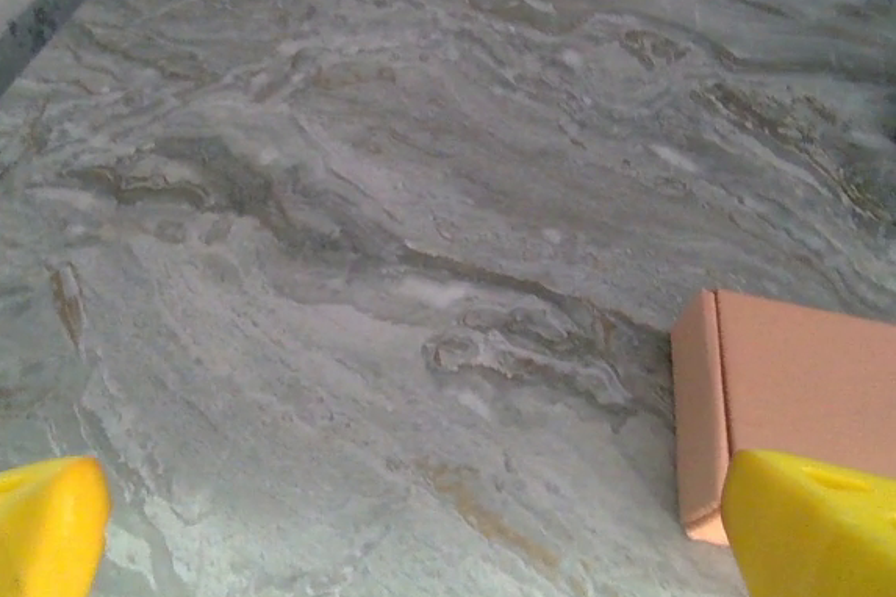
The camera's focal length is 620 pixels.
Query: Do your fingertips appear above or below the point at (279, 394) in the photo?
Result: In the photo, the fingertips are below the point at (279, 394).
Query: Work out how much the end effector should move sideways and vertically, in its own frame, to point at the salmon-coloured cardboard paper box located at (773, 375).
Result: In gripper coordinates, pointing the fingers straight at the salmon-coloured cardboard paper box located at (773, 375) calls for a shift of 158 millimeters right and 88 millimeters down.
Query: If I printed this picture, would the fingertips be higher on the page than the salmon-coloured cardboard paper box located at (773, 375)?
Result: No.
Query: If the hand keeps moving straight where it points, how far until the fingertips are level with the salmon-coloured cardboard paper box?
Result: Approximately 150 millimeters.
